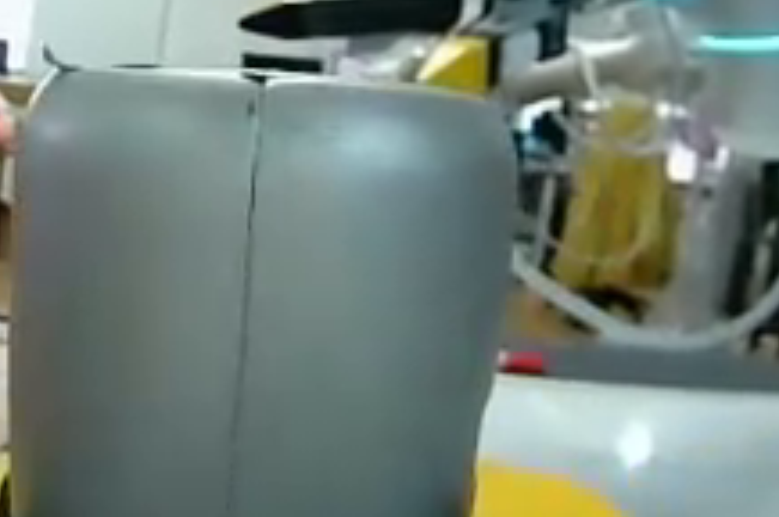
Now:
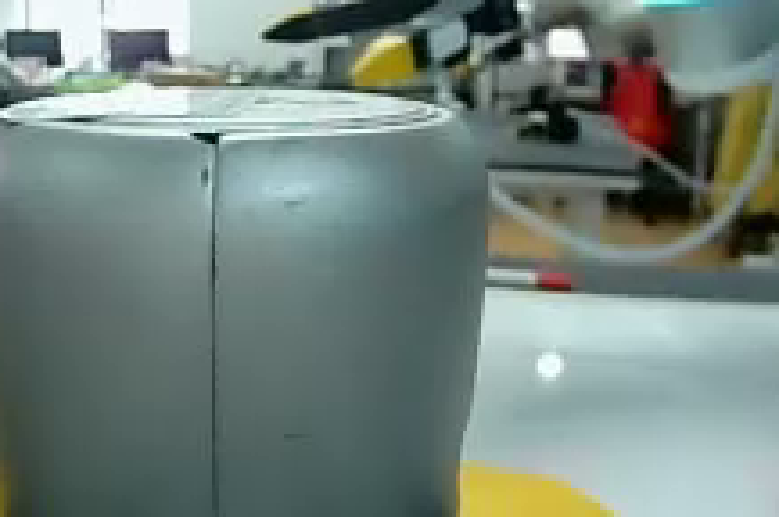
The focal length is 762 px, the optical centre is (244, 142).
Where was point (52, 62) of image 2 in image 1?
out of view
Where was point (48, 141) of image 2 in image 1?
moved
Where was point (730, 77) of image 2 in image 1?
out of view
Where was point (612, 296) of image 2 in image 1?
[598, 381]
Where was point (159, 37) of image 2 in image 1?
out of view
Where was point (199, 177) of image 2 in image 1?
moved
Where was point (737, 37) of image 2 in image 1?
out of view
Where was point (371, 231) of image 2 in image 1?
moved
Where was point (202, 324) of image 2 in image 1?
moved
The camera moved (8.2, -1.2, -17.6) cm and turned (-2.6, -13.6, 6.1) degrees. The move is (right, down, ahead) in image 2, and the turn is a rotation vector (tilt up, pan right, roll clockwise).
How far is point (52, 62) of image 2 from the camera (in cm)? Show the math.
Match in image 1: out of view, so can't triangulate
Depth: about 552.2 cm
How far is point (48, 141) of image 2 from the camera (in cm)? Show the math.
Match in image 1: it moved, so can't triangulate
Depth: about 6.6 cm
